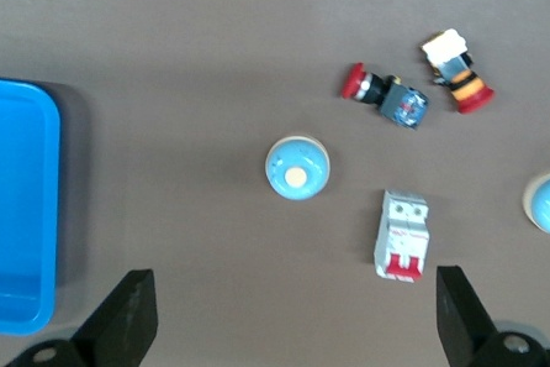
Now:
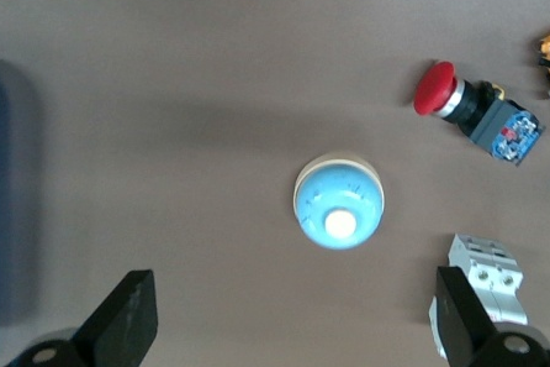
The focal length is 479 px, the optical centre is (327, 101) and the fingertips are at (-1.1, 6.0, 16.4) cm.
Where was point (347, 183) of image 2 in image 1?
[300, 150]
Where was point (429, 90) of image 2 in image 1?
[348, 82]
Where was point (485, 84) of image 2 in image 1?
[389, 77]
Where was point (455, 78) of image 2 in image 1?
[365, 72]
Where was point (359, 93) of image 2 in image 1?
[305, 90]
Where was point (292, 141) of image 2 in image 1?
[263, 127]
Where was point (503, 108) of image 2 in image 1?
[399, 89]
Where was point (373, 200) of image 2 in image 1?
[320, 162]
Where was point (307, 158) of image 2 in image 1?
[274, 138]
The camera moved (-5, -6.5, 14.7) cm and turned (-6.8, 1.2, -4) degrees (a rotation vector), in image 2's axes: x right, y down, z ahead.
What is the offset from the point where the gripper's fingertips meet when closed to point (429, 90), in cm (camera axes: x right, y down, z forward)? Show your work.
In image 1: (348, 82)
Lens distortion: small
Without the rotation = (348, 82) rotated by (6.8, -1.2, 4) degrees = (341, 26)
Shift in x = 341 - 429 = -88 px
Pixels from centre = 341 - 327 = 14 px
Depth = (focal length * move right - pixels from centre * move ahead) / shift = (479 * (-5) - 14 * 14.7) / (-88) = (-2395 - 205.8) / (-88) = -2600.8 / (-88) = 29.6 cm
Right of the camera = (x - centre x) * depth / focal length = (429 - 327) * 29.6 / 479 = 6.3 cm
Down from the camera = (y - centre y) * depth / focal length = (90 - 101) * 29.6 / 479 = -0.7 cm
Offset = (right, down, depth) - fingertips = (6.3, -0.7, 29.6) - (-1.1, 6.0, 16.4) = (7.4, -6.7, 13.2) cm
Between the fingers? no
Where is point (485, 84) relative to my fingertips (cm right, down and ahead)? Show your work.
In image 1: (389, 77)
Lens distortion: small
Without the rotation = (389, 77) rotated by (6.8, -1.2, 4) degrees = (383, 24)
Shift in x = 383 - 485 = -102 px
Pixels from centre = 383 - 327 = 56 px
Depth = (focal length * move right - pixels from centre * move ahead) / shift = (479 * (-5) - 56 * 14.7) / (-102) = (-2395 - 823.2) / (-102) = -3218.2 / (-102) = 31.6 cm
Right of the camera = (x - centre x) * depth / focal length = (485 - 327) * 31.6 / 479 = 10.4 cm
Down from the camera = (y - centre y) * depth / focal length = (84 - 101) * 31.6 / 479 = -1.1 cm
Offset = (right, down, depth) - fingertips = (10.4, -1.1, 31.6) - (-1.1, 6.0, 16.4) = (11.5, -7.1, 15.2) cm
Between the fingers? no
